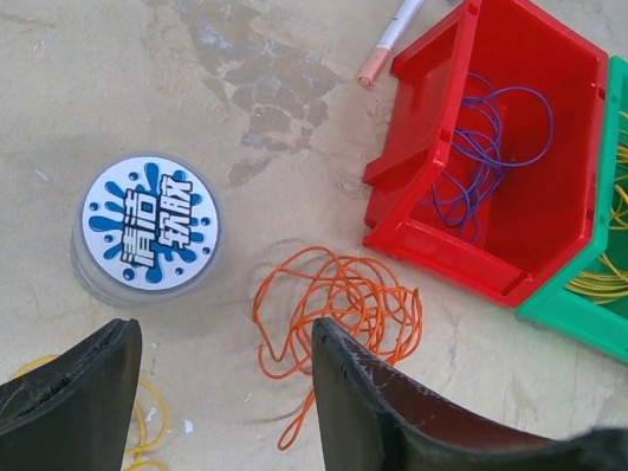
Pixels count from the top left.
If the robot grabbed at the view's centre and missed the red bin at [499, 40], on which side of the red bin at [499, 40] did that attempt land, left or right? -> left
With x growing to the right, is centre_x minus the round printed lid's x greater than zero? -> yes
